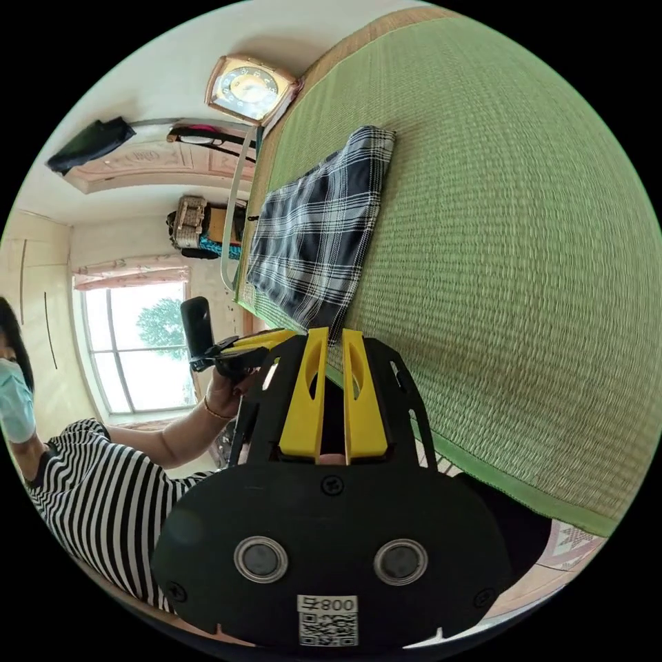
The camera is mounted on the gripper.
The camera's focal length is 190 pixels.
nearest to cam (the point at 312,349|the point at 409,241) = point at 312,349
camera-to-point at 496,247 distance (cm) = 9.4
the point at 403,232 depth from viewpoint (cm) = 15.4
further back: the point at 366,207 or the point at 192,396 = point at 192,396
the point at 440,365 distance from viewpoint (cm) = 13.3
